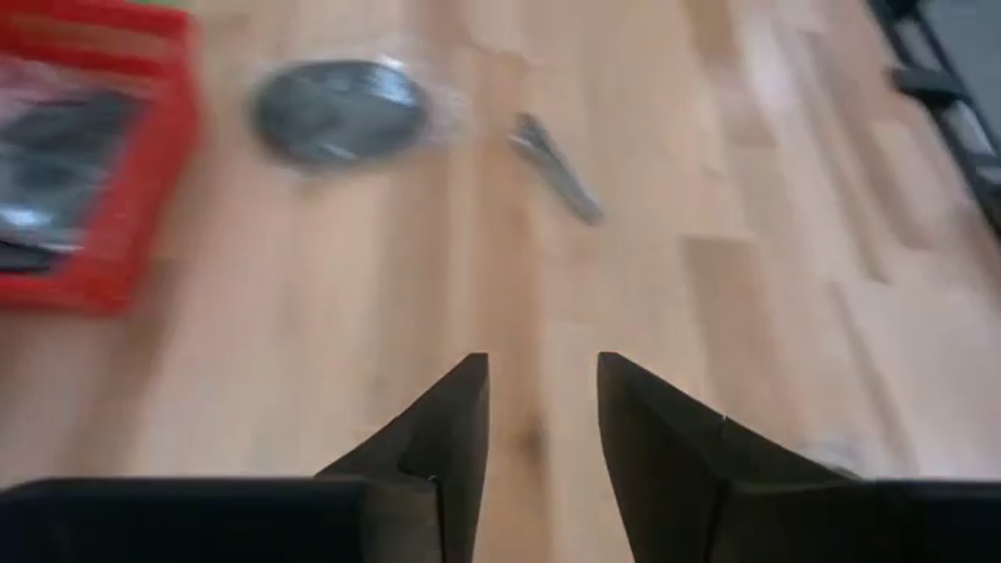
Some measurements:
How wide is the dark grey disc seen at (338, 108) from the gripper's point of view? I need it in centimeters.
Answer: 10.0 centimeters.
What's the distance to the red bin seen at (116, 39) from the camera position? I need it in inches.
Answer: 9.9 inches.
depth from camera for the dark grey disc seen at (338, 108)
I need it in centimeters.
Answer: 29.5 centimeters.
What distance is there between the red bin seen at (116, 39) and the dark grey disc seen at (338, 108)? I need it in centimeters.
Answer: 10.9 centimeters.
